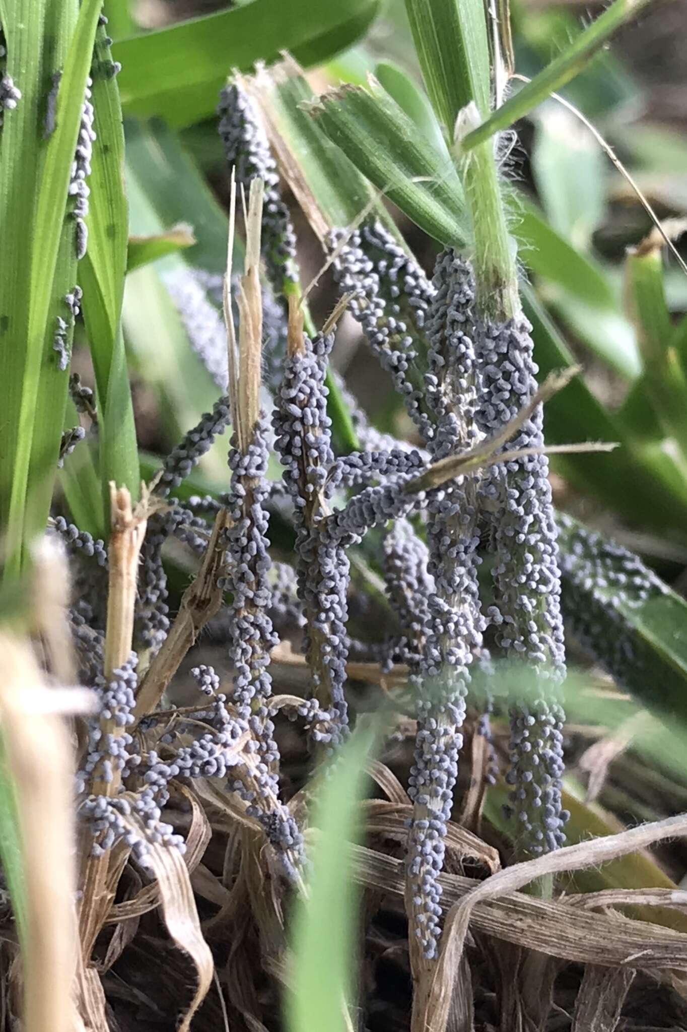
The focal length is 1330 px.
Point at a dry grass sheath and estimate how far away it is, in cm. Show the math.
Position in the image: (116, 657)
Edges: (87, 963), (128, 492)
Size in pixels = √((128 - 87)² + (963 - 492)²) = 473 px
Actual size ≈ 2.0 cm
Distance from the camera = focal length × actual size / size in pixels = 1330 × 2.0 / 473 = 5.6 cm
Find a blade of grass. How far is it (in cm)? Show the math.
Position in the image: (109, 286)
Edges: (100, 30), (109, 509)
Size in pixels = √((109 - 100)² + (509 - 30)²) = 479 px
Actual size ≈ 2.3 cm
Distance from the camera = focal length × actual size / size in pixels = 1330 × 2.3 / 479 = 6.4 cm
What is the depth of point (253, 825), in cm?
6.3
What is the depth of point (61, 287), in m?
0.061
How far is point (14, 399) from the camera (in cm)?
6.1
